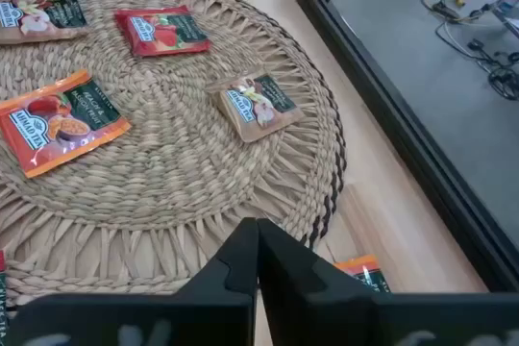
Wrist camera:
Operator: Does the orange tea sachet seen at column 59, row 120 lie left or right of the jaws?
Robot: left
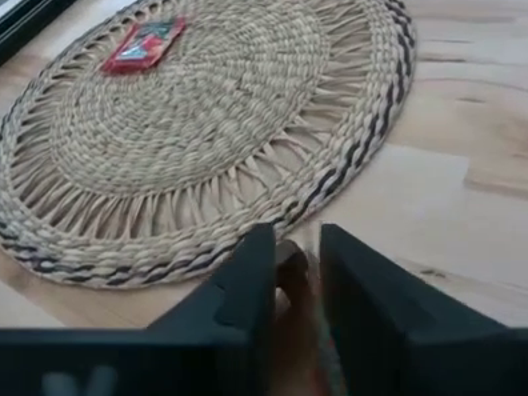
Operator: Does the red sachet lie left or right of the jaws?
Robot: left
